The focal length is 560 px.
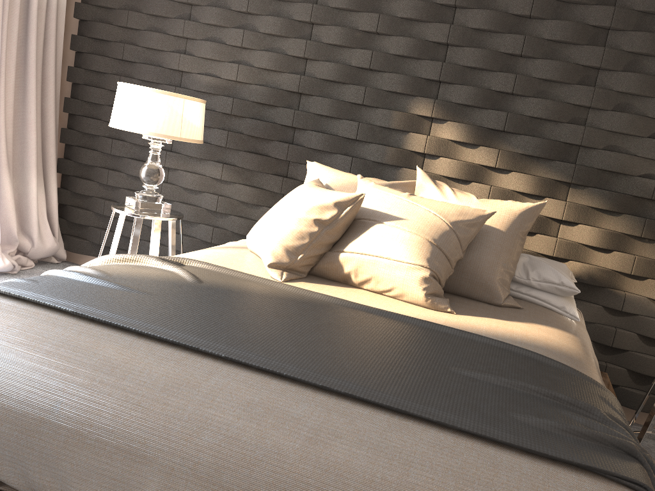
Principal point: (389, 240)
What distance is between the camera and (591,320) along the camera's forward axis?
299 cm

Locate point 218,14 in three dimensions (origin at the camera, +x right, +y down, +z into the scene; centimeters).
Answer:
(-101, -133, 332)

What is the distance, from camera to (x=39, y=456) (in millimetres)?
1176

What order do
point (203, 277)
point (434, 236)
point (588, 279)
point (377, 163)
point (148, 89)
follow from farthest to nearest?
point (377, 163), point (588, 279), point (148, 89), point (434, 236), point (203, 277)

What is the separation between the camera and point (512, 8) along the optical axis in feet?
9.65

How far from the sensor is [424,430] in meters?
1.23

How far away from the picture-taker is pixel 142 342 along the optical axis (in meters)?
1.38

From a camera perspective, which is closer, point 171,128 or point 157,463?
point 157,463

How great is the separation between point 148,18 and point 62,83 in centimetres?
81

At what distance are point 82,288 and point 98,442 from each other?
59 cm

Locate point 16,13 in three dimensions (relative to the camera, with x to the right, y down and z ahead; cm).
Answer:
(-214, -130, 324)

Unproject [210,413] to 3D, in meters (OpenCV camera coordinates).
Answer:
(-0.38, 0.37, 1.19)

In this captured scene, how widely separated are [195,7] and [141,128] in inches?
42.6

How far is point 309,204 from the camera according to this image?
2.19 metres

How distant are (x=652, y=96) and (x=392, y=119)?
1.34m

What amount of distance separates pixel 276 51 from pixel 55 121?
1.58 meters

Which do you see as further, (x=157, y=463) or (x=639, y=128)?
(x=639, y=128)

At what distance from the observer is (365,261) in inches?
84.7

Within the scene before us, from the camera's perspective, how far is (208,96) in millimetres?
3436

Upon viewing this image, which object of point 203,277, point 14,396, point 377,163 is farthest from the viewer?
point 377,163

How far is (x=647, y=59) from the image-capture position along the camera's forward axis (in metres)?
2.83

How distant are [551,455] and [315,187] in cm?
150
